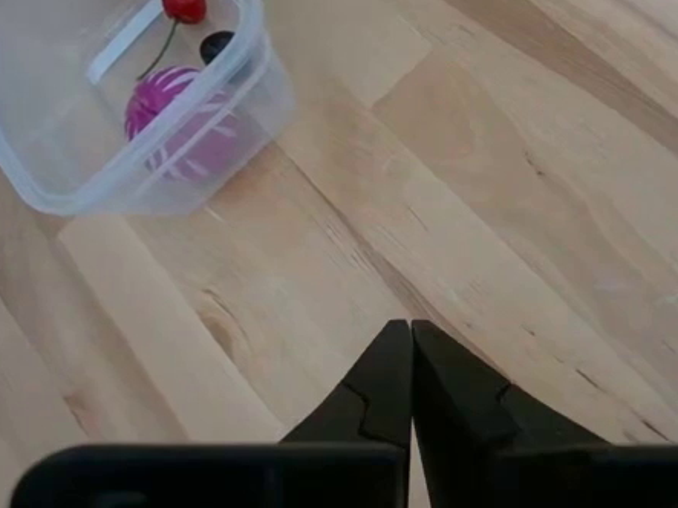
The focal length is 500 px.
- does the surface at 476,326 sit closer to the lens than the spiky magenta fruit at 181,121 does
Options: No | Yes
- No
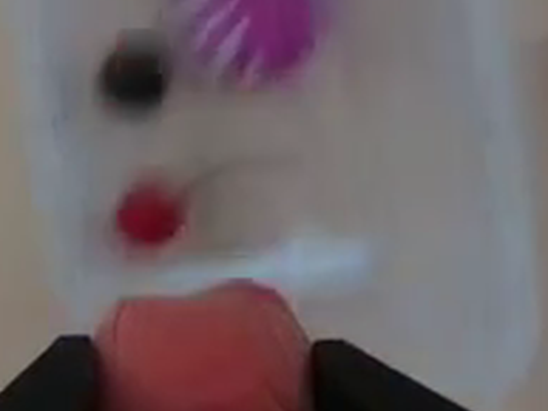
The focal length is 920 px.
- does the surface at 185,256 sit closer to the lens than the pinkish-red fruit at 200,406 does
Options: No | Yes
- No
